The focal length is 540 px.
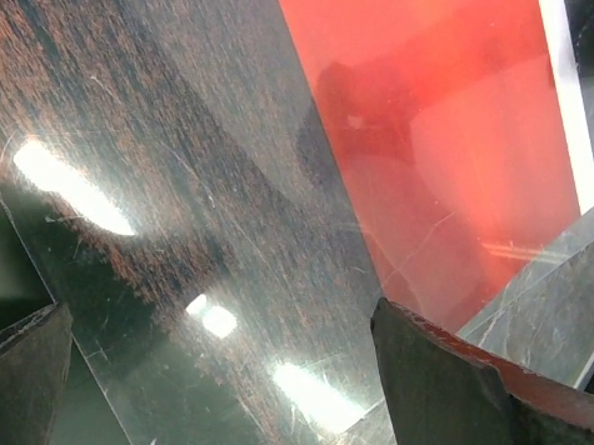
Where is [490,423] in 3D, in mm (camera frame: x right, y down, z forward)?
(30, 32, 88)

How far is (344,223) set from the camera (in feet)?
0.670

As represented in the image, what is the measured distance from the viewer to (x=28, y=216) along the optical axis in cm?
13.5

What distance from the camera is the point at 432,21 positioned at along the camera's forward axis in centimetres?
22.0

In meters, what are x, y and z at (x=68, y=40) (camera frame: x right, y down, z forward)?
(-0.060, -0.048, 0.138)

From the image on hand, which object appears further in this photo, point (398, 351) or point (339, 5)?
point (339, 5)

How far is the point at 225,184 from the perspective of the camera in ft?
0.563

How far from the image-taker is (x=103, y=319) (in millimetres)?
151

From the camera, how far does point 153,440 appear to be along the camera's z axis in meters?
0.165

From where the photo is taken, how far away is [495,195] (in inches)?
10.19

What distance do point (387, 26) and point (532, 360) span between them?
0.646 feet

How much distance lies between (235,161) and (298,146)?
0.025m

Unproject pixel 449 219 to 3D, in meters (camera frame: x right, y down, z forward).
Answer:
(0.064, -0.001, 0.241)

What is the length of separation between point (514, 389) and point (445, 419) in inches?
0.74

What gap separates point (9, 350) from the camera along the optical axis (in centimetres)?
10.1

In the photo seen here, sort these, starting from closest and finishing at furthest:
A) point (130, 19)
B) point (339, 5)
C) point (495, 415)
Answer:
point (495, 415), point (130, 19), point (339, 5)

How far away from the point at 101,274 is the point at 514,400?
0.361 feet

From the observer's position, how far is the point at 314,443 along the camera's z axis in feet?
0.682

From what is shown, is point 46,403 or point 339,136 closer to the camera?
point 46,403

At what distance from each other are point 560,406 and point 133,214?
0.378 feet

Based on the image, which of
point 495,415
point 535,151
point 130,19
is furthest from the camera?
point 535,151

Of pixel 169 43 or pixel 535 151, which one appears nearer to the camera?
pixel 169 43

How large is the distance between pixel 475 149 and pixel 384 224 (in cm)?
6.0
